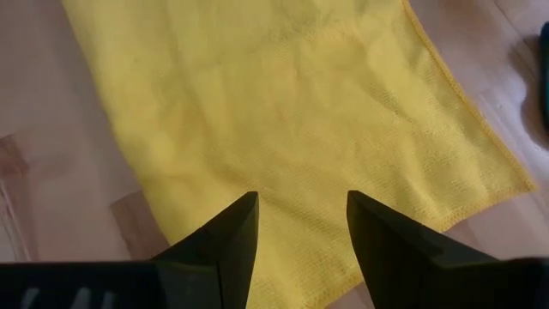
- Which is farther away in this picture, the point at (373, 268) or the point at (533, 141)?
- The point at (533, 141) is further.
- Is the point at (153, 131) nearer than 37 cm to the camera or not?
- yep
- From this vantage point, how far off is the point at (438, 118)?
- Somewhere near 18.8 cm.
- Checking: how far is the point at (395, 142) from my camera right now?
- Approximately 18.0 cm.
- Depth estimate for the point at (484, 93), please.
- The camera is 19.7 cm from the point at (484, 93).
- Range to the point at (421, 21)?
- Its depth is about 20.6 cm.
